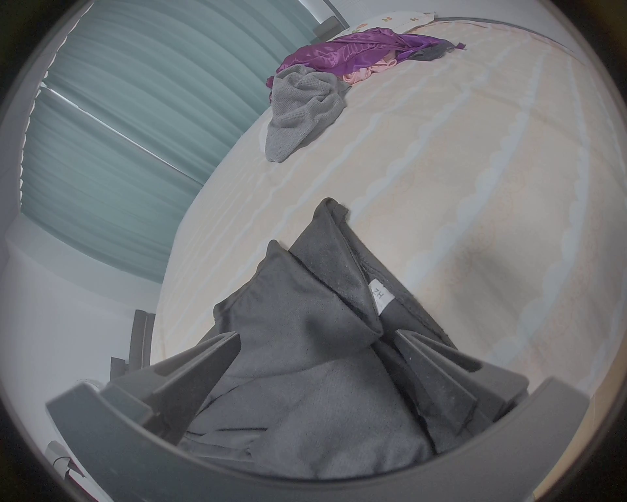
Estimate depth: the spot at pixel 252,155. Report lengths in centimeters. A rough figure will do.
The spot at pixel 252,155 sits about 45 cm away.
distance from camera to the spot at pixel 338,388 in centimeters? A rough figure will do.
Somewhere near 10 cm.
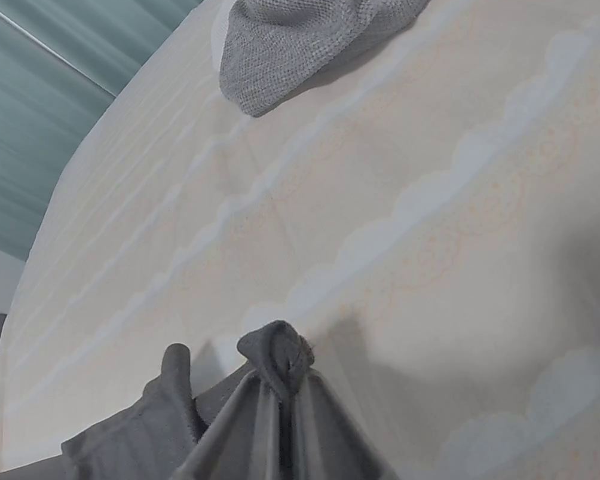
Estimate depth: the spot at pixel 342,138. Report lengths in centimeters. A rough figure will do.
The spot at pixel 342,138 sits about 15 cm away.
distance from camera to the spot at pixel 513,384 in centimeters? A rough figure will do.
Somewhere near 7 cm.
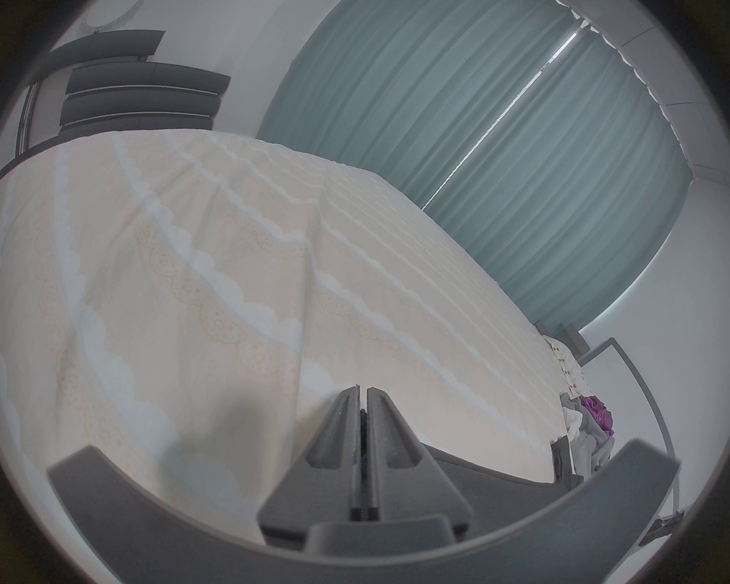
Estimate depth: the spot at pixel 224,226. Report lengths in centimeters. A rough figure will do.
The spot at pixel 224,226 sits about 13 cm away.
distance from camera to the spot at pixel 511,405 in centimeters? A rough figure will do.
Somewhere near 21 cm.
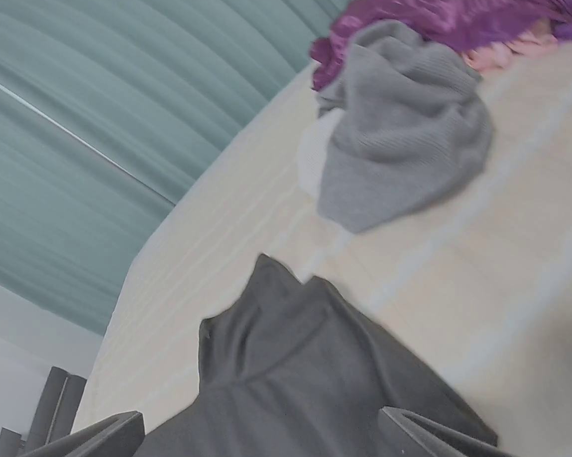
Estimate depth: the spot at pixel 441,348. Report lengths in centimeters. A rough figure will do.
The spot at pixel 441,348 sits about 13 cm away.
distance from camera to the spot at pixel 197,153 in centimeters? A rough figure will do.
Somewhere near 139 cm.
